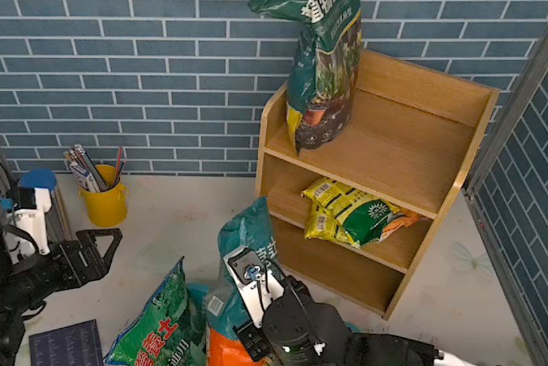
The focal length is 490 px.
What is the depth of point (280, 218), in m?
0.95
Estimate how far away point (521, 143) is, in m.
1.08
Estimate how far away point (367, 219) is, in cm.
88.7
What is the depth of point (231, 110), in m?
1.10
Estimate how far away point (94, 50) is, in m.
0.99
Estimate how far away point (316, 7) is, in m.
0.66
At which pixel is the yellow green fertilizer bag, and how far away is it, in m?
(333, 210), 0.891 m
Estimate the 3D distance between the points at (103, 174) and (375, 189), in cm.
61.9
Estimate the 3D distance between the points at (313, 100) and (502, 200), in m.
0.68
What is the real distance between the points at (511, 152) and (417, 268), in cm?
40.8
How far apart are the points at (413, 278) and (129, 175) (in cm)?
72.5
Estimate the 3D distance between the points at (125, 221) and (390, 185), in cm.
62.8
